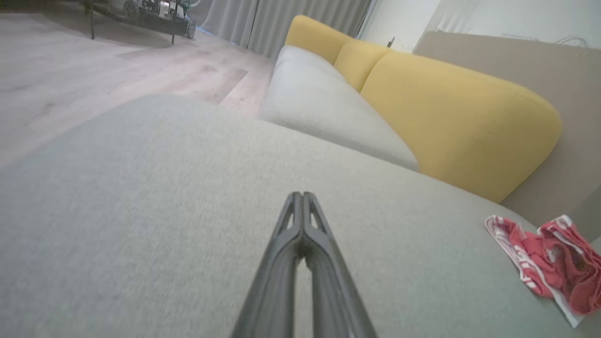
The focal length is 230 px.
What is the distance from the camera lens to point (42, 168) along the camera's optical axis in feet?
0.70

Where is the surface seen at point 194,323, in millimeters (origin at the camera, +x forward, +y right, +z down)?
(161, -76, 104)

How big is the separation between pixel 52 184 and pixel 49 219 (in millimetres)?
47

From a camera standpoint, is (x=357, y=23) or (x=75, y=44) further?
(x=357, y=23)

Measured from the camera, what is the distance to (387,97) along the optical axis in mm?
1264

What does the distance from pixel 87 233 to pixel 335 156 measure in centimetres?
36.7

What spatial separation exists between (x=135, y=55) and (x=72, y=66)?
1.670 ft

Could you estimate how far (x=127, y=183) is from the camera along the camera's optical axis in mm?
226

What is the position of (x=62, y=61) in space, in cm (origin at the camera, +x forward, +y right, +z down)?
(110.5, -121.9, -60.0)

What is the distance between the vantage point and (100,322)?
14.2cm

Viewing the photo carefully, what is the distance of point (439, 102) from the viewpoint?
865 millimetres

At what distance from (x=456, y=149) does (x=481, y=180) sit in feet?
0.45

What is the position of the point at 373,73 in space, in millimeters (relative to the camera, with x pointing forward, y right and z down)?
(1549, 498, -710)

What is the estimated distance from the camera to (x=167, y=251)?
0.19 metres

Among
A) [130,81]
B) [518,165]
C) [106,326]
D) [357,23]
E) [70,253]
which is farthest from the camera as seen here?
[357,23]

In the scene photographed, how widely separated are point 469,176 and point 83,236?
0.93 meters

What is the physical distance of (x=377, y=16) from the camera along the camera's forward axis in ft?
8.97

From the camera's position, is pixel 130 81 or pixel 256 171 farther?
pixel 130 81

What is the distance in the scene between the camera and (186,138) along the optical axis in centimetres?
32.2

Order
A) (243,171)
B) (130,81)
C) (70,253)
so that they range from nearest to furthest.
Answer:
(70,253), (243,171), (130,81)

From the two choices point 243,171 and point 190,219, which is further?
point 243,171

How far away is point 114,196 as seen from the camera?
0.688 ft

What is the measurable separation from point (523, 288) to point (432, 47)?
5.639 ft
